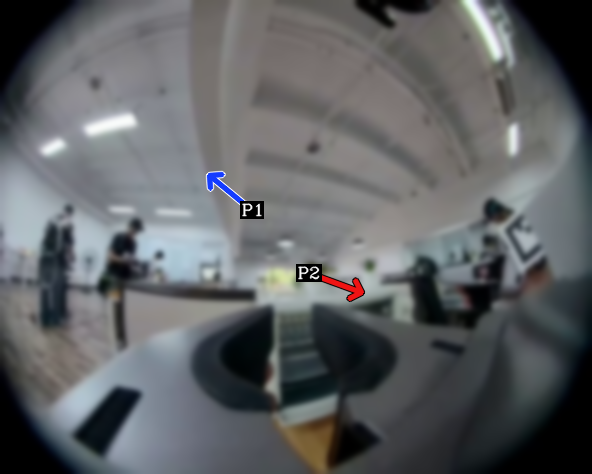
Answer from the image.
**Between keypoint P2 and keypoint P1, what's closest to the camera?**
Keypoint P2.

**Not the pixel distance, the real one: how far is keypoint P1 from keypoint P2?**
1694 millimetres.

